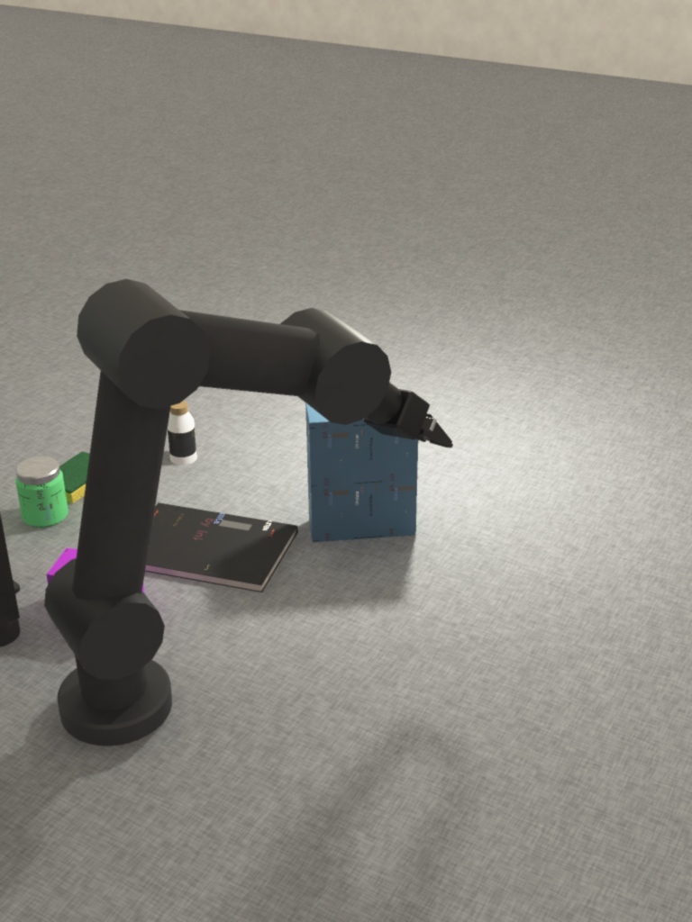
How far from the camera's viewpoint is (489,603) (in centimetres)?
173.3

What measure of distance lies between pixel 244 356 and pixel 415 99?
3.014m

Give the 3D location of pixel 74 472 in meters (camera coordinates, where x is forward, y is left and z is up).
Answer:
(2.003, 0.450, -0.019)

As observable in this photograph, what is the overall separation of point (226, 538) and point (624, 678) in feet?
2.074

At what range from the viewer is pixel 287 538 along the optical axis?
6.080ft

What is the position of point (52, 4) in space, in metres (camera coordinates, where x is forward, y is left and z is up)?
(5.554, 1.347, 2.097)

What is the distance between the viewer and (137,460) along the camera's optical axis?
1351mm

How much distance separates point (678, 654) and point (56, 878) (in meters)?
0.850

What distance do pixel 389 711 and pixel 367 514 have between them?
15.40 inches

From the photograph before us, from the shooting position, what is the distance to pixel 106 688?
4.856ft

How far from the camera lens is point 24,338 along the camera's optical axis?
251.2 centimetres

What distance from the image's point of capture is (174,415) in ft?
6.669

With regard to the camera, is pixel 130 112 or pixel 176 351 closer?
pixel 176 351

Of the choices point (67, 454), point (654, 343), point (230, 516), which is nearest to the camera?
point (230, 516)

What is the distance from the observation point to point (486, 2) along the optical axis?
4524 mm

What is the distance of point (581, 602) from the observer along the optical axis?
1733mm

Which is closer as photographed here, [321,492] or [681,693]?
[681,693]
